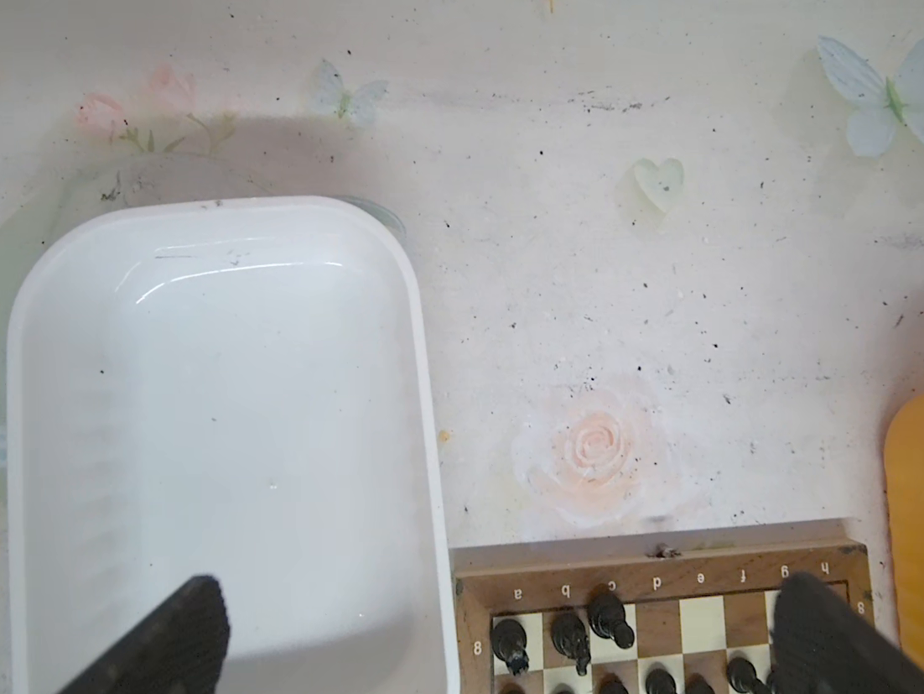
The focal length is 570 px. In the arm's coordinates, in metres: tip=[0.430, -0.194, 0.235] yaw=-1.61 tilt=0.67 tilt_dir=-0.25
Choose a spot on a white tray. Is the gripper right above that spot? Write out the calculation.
White tray: pixel (233, 222)
Going straight down, the gripper lands at: (440, 484)
Gap right in the picture ≈ -0.094 m
Gap up in the picture ≈ 0.109 m
Picture right, in the arm's axes = (cos(yaw), sin(yaw)) = (cos(-1.61), sin(-1.61)) = (-0.039, -0.999)
Picture up, in the arm's axes = (-sin(yaw), cos(yaw)) = (0.999, -0.039)
Move = gap right × picture right + gap up × picture up = -0.094 × (-0.039, -0.999) + 0.109 × (0.999, -0.039) = (0.113, 0.090) m
New position = tip + move = (0.430, -0.194) + (0.113, 0.090) = (0.543, -0.104) m
Distance to move = √(0.113² + 0.090²) = 0.144 m
Lined up (within 0.02 m)? 0.144 ≥ 0.02, so no
